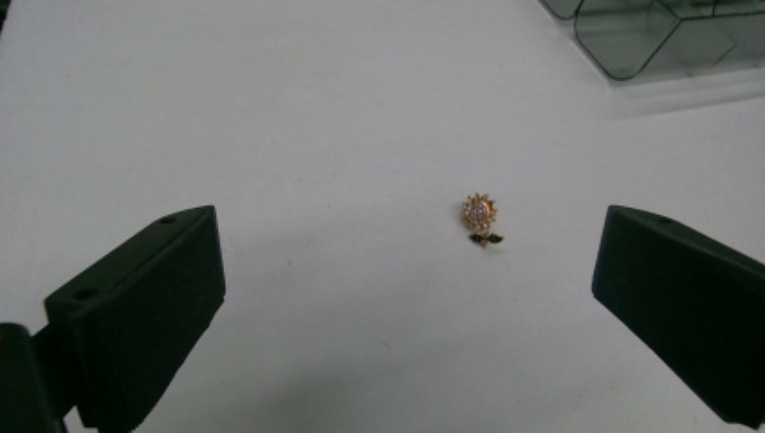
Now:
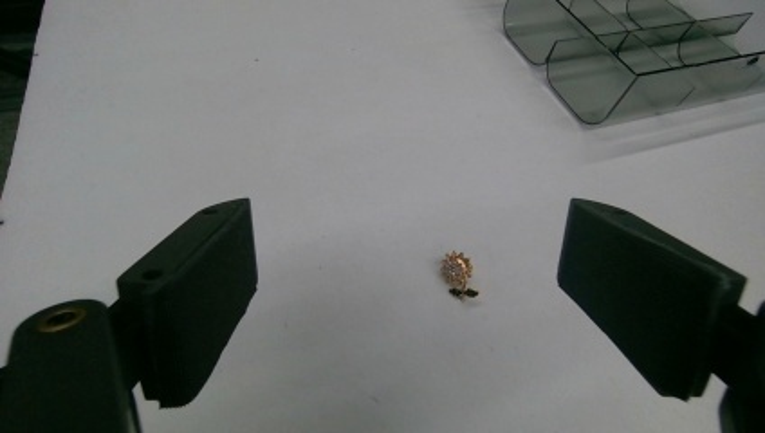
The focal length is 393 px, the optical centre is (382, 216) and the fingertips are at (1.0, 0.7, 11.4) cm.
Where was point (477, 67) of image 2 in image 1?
[501, 18]
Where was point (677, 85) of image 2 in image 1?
[716, 42]
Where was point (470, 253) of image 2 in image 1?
[494, 196]
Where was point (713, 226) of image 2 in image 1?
[750, 191]
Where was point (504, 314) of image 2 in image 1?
[531, 264]
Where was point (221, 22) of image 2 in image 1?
out of view
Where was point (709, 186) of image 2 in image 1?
[745, 151]
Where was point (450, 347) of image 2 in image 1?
[469, 294]
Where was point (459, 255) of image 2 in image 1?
[483, 197]
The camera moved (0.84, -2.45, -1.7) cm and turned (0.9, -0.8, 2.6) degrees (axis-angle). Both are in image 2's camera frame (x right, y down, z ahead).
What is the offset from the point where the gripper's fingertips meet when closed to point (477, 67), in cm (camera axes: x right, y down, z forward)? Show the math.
Same point in image 1: (501, 18)
Lens distortion: small
Corrected for the turn = (501, 18) rotated by (-0.9, 0.8, -2.6) degrees = (497, 20)
Shift in y = 20 - 67 = -47 px
Pixels from centre = 20 - 216 = -196 px
Depth = (focal length * move down - pixels from centre * move ahead) / shift = (393 * (-2.45) - (-196) * (-1.7)) / (-47) = (-962.85 - 333.2) / (-47) = -1296.05 / (-47) = 27.6 cm
Right of the camera = (x - centre x) * depth / focal length = (477 - 382) * 27.6 / 393 = 6.7 cm
Down from the camera = (y - centre y) * depth / focal length = (67 - 216) * 27.6 / 393 = -10.5 cm
Offset = (right, down, depth) - fingertips = (6.7, -10.5, 27.6) - (1.0, 0.7, 11.4) = (5.7, -11.2, 16.2) cm
Between the fingers? no
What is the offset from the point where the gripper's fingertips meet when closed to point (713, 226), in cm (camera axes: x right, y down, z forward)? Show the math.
Same point in image 1: (750, 191)
Lens distortion: small
Corrected for the turn = (750, 191) rotated by (-0.9, 0.8, -2.6) degrees = (759, 180)
Shift in x = 759 - 713 = 46 px
Pixels from centre = 759 - 382 = 377 px
Depth = (focal length * move right - pixels from centre * move ahead) / shift = (393 * 0.84 - 377 * (-1.7)) / 46 = (330.12 - (-640.9)) / 46 = 971.02 / 46 = 21.1 cm
Right of the camera: about 18.0 cm
Down from the camera: about 0.5 cm
Offset = (right, down, depth) - fingertips = (18.0, 0.5, 21.1) - (1.0, 0.7, 11.4) = (17.0, -0.2, 9.7) cm
Between the fingers? no
